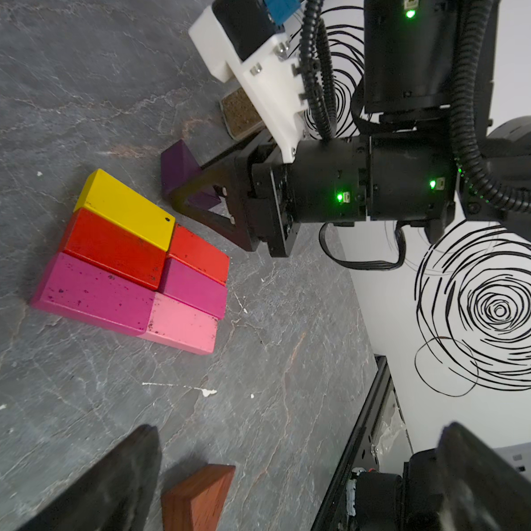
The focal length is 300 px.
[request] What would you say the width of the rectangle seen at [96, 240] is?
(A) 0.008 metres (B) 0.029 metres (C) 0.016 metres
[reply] B
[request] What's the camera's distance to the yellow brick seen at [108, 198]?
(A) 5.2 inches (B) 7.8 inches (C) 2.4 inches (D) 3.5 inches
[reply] B
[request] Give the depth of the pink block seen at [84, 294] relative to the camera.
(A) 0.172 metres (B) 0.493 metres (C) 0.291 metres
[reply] A
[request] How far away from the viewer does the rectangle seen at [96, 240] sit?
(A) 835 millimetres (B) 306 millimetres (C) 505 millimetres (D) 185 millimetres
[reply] D
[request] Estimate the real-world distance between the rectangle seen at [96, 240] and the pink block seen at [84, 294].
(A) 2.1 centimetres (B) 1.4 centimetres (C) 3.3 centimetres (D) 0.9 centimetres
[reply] C
